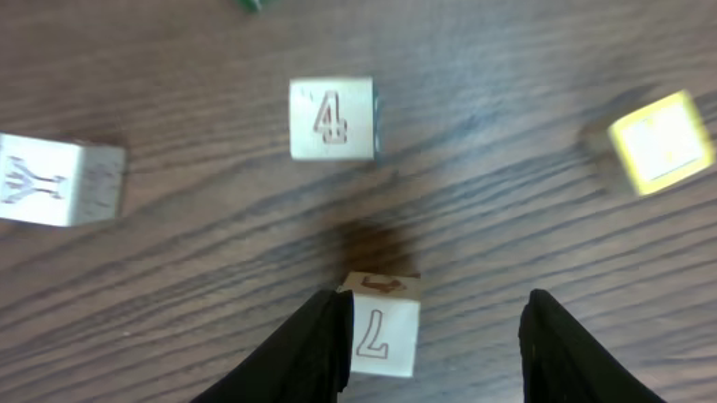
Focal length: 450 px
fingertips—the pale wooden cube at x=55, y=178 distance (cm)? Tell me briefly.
Around 15.4 centimeters to the pale wooden cube at x=55, y=178.
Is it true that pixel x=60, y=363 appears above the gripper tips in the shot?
No.
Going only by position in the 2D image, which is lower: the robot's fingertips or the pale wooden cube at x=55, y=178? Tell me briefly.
In the 2D image, the robot's fingertips appear lower than the pale wooden cube at x=55, y=178.
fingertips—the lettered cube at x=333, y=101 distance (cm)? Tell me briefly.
Around 9.2 centimeters to the lettered cube at x=333, y=101.
